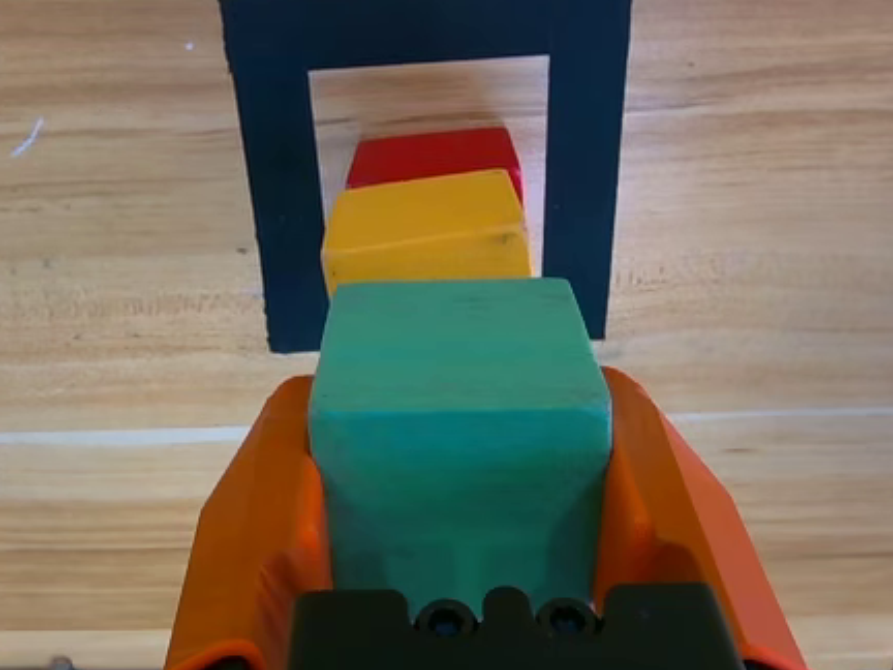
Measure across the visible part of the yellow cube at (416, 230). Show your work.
Physical size: about 3.8 cm
Edges: (325, 238), (523, 222)
Apparent size = sqrt((523 - 325)^2 + (238 - 222)^2) = 199 px
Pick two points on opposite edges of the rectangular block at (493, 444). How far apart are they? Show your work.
Physical size: about 4.0 cm
Edges: (313, 449), (608, 441)
Apparent size = sqrt((608 - 313)^2 + (449 - 441)^2) = 295 px
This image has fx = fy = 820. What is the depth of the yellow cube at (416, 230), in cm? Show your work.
Depth = focal length * physical size / apparent size = 820 * 3.8 / 199 = 15.7 cm
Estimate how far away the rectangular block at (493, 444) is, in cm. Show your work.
Depth = focal length * physical size / apparent size = 820 * 4.0 / 295 = 11.1 cm
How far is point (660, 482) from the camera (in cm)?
10.4
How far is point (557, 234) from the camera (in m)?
0.231
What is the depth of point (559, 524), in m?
0.117
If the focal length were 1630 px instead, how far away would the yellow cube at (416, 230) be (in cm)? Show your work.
Depth = focal length * physical size / apparent size = 1630 * 3.8 / 199 = 31.1 cm
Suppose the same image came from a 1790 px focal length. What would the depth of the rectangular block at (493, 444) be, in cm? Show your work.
Depth = focal length * physical size / apparent size = 1790 * 4.0 / 295 = 24.3 cm
